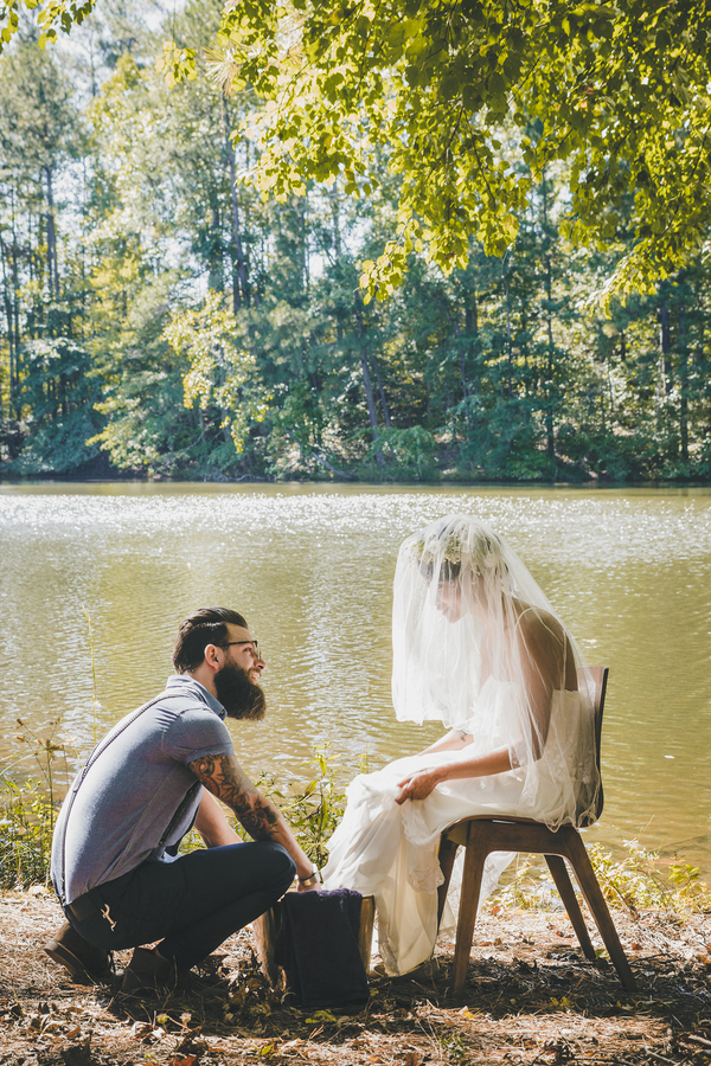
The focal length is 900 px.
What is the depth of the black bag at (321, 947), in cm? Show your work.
Opposite edges: (323, 890), (323, 1007)
True size: about 32.8 cm
Apparent size = 1007 - 890 = 117 px
Distance from the camera = focal length * true size / apparent size = 900 * 32.8 / 117 = 252.3 cm
